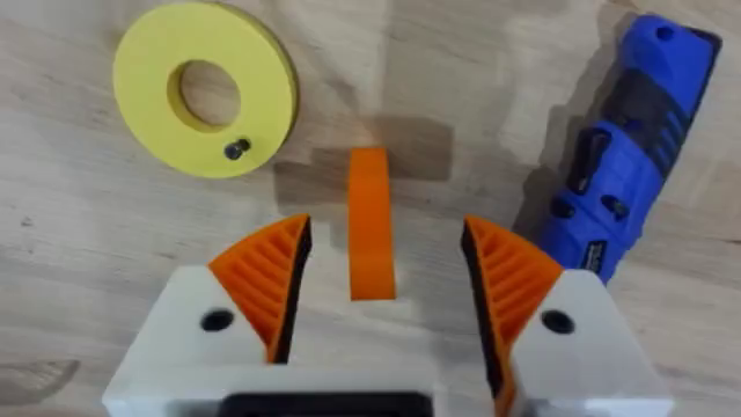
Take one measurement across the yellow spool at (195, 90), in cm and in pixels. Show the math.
Physical size ≈ 9.1 cm
Edge pixels: (115, 90), (296, 90)
Size in pixels = 296 − 115 = 181 px
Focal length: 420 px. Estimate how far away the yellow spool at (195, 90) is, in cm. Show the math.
Distance from the camera = focal length × physical size / size in pixels = 420 × 9.1 / 181 = 21.1 cm
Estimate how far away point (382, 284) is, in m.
0.182
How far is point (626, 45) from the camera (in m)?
0.207
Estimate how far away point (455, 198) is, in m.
0.262
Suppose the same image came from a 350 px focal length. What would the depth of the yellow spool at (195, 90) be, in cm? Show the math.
Distance from the camera = focal length × physical size / size in pixels = 350 × 9.1 / 181 = 17.6 cm
